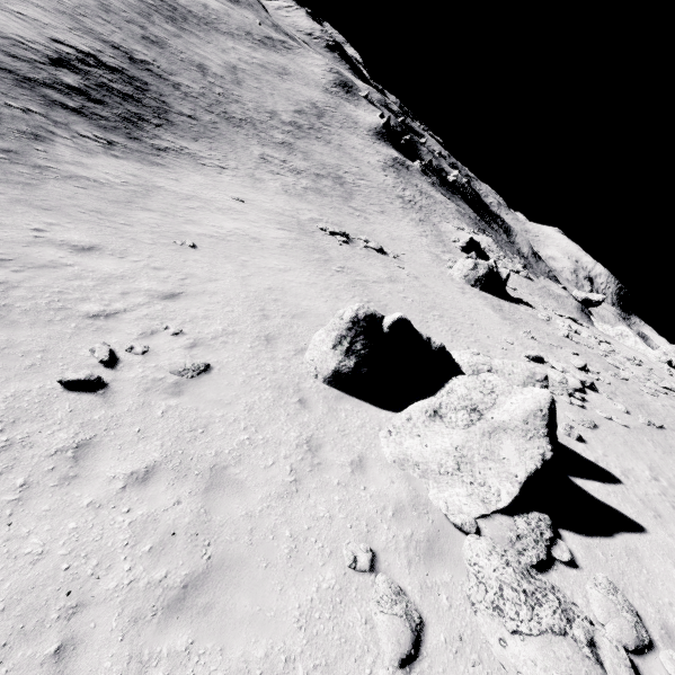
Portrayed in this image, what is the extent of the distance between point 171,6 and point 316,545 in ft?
339

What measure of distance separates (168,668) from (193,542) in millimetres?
1475

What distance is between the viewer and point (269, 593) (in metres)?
5.24

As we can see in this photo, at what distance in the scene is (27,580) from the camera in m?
4.43

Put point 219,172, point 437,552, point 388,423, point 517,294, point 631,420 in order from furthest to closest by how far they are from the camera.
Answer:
point 517,294
point 219,172
point 631,420
point 388,423
point 437,552

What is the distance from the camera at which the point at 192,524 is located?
5691 mm

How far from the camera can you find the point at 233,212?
72.1 feet

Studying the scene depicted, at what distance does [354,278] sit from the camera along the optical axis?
19478 millimetres

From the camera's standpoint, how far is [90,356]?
7806mm

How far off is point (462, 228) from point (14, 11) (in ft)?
188

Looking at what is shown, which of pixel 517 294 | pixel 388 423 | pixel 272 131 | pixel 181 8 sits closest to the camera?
pixel 388 423

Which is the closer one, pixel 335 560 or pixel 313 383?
pixel 335 560

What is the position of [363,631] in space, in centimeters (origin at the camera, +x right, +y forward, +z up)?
(37, 523, -421)

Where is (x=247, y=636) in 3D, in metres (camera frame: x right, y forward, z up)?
(-1.18, 4.74, -3.89)

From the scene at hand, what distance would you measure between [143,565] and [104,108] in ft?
97.9

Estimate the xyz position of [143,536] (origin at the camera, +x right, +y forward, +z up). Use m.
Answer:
(-2.85, 5.30, -2.93)

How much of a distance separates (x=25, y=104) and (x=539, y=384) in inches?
1037

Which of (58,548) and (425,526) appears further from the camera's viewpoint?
(425,526)

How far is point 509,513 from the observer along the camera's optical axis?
767 centimetres

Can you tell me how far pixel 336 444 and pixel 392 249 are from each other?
26.2 m

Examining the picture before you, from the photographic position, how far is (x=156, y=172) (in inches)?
844

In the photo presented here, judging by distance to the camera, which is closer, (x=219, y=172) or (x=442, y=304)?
(x=442, y=304)

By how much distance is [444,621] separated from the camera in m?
5.70
